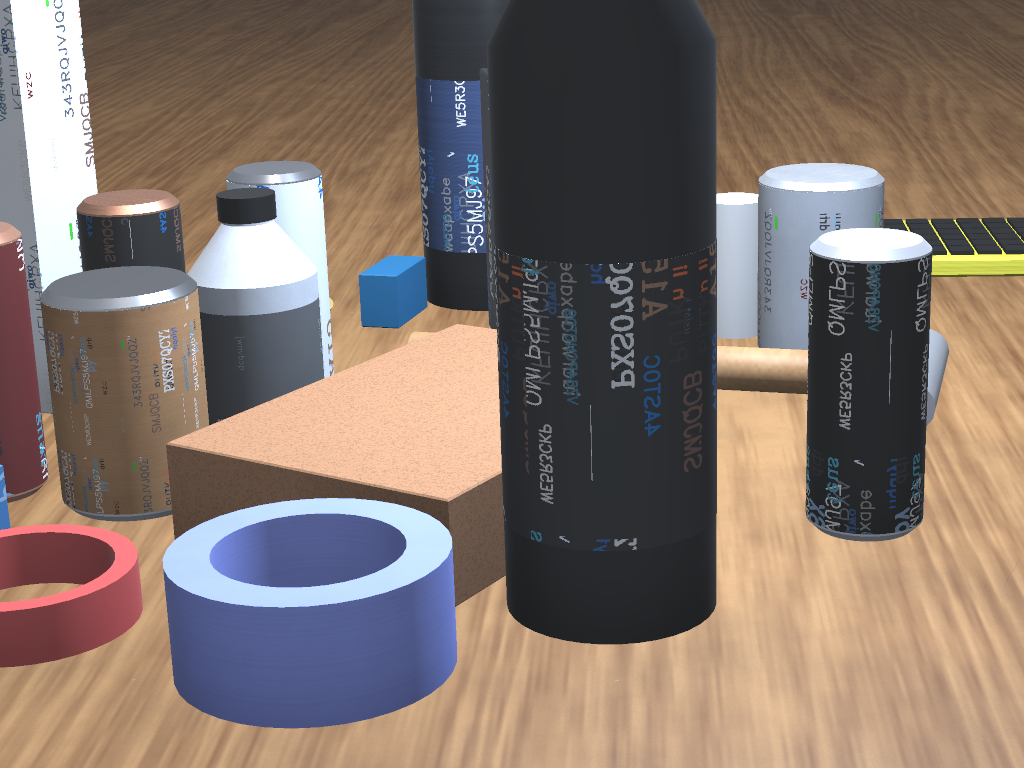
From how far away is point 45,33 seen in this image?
1007mm

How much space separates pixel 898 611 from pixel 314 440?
0.884ft

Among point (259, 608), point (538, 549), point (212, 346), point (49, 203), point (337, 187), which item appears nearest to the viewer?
point (259, 608)

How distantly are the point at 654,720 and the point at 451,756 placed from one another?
77 millimetres

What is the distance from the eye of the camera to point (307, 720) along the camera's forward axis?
66.8 centimetres

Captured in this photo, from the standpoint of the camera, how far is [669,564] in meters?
0.72

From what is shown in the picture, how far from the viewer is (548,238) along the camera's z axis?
68.8 cm

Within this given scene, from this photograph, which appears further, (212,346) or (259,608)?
(212,346)

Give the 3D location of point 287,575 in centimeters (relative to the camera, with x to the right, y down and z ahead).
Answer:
(-9.2, 7.8, 75.0)

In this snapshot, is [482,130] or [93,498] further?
[482,130]

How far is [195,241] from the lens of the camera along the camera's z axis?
148.5cm

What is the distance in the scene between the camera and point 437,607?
0.69 m

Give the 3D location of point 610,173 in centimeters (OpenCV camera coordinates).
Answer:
(3.6, -7.7, 67.4)

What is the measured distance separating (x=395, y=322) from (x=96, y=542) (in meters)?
0.44

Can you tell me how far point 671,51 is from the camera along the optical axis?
668 millimetres

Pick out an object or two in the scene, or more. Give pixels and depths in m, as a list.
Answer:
- cylinder (737,265): 1.139 m

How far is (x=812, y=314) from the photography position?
811mm

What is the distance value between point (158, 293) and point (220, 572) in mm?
184
